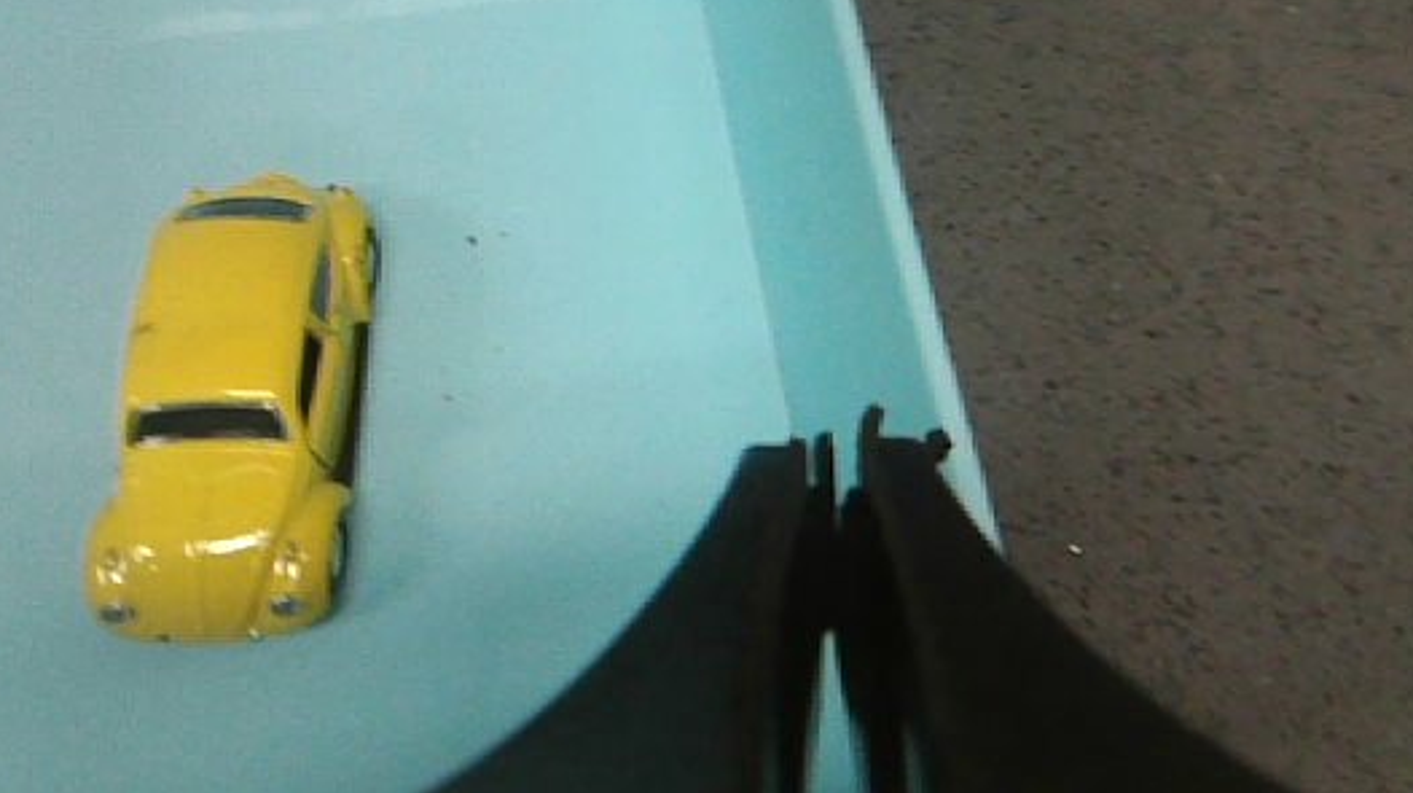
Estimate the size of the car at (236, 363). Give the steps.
True span ≈ 9.7 cm
Edge pixels: (208, 638), (256, 178)
Apparent span = √((256 - 208)² + (638 - 178)²) = 462 px
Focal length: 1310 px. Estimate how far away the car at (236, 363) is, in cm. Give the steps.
Depth = focal length · true span / apparent span = 1310 · 9.7 / 462 = 27.5 cm
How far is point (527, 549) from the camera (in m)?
0.288
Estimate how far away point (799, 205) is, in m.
0.286
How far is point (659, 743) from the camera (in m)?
0.071
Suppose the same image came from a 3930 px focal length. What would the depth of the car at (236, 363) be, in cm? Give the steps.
Depth = focal length · true span / apparent span = 3930 · 9.7 / 462 = 82.5 cm
